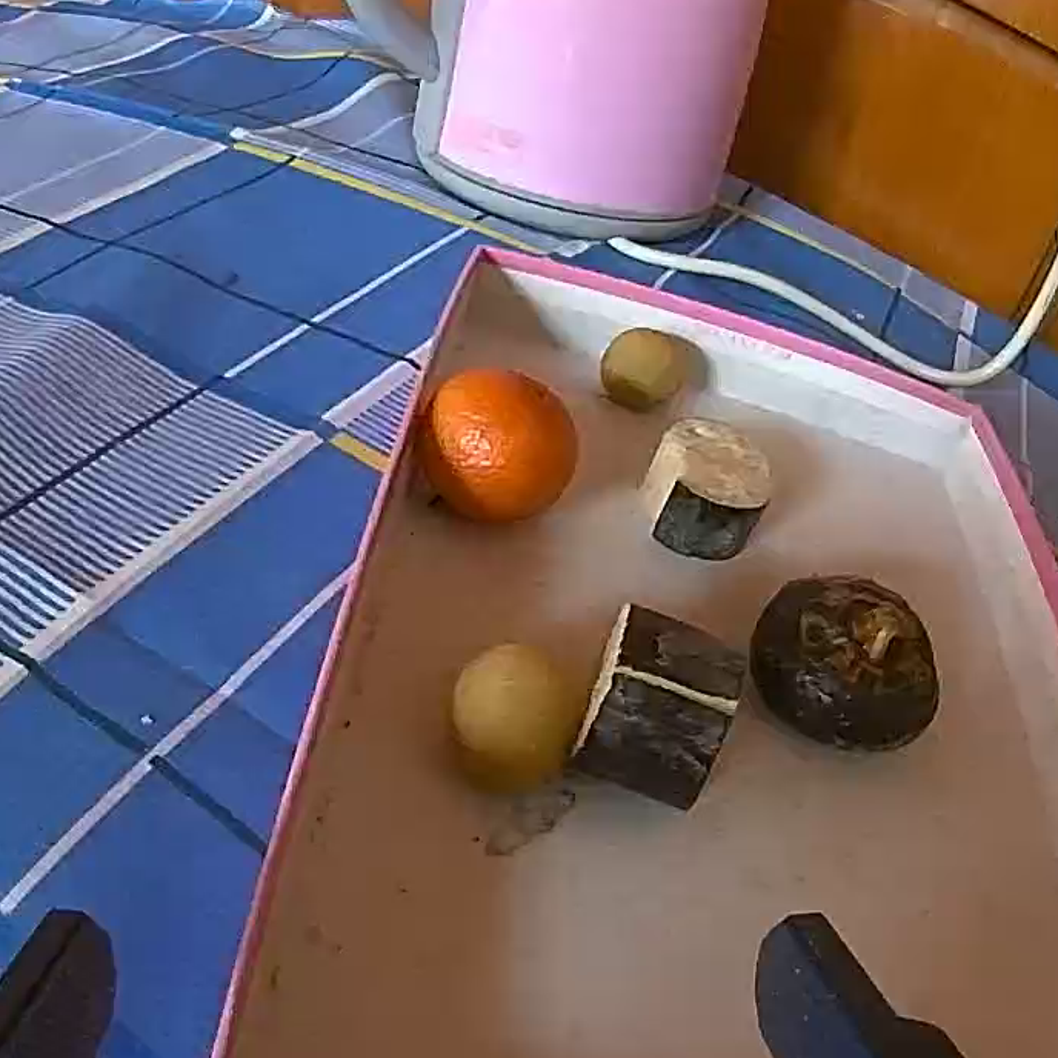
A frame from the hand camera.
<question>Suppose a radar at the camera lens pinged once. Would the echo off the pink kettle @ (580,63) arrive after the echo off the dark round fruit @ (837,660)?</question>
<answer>yes</answer>
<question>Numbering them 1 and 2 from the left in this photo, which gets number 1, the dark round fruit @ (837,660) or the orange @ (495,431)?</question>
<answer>the orange</answer>
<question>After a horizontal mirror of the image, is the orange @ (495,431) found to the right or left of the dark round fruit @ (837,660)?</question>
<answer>right</answer>
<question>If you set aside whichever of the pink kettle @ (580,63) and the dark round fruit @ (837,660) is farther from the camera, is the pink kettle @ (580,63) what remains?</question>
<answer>no</answer>
